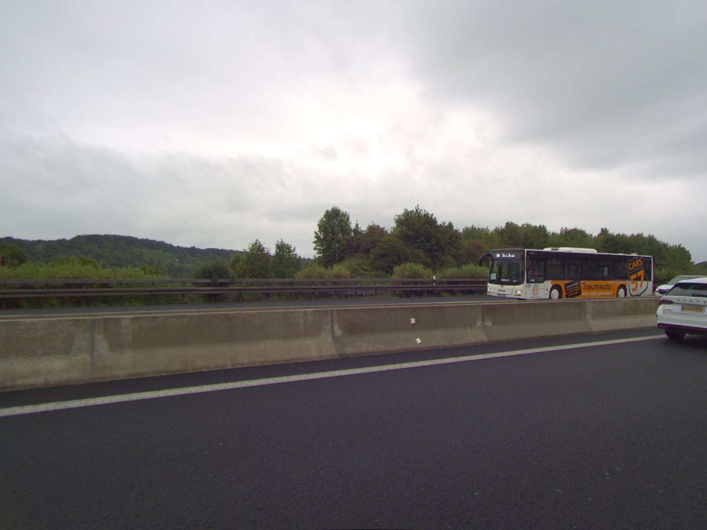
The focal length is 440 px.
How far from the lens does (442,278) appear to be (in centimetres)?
2870

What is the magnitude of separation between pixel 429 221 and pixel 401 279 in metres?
33.5

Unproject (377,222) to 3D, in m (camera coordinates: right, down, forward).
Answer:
(3.85, -6.35, 68.07)

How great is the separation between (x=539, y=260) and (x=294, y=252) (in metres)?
33.8

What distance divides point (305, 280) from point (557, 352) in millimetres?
18124

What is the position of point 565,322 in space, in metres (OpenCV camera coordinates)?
(5.13, 1.34, 10.28)

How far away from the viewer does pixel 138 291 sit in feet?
66.7

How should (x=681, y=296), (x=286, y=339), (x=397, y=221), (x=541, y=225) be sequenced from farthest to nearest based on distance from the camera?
(x=541, y=225) → (x=397, y=221) → (x=681, y=296) → (x=286, y=339)

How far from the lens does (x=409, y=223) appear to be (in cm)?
5837

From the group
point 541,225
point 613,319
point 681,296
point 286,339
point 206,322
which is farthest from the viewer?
point 541,225

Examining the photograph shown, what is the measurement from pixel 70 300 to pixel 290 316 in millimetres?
17512

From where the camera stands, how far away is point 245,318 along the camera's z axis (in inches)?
272

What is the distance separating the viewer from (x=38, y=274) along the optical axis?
19.3 m

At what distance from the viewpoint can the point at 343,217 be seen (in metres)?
62.6

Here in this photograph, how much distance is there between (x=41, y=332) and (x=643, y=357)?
34.2 ft

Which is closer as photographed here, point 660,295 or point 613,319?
point 660,295

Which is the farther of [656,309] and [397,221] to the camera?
[397,221]

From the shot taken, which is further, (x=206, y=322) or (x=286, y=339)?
(x=286, y=339)

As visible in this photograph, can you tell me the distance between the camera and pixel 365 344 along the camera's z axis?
7.71m

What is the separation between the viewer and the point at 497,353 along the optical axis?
7.68 meters

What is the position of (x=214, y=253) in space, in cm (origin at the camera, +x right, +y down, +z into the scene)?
(-700, -55, 2241)

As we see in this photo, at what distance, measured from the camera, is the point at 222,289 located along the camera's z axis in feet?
71.6

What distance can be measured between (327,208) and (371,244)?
960cm
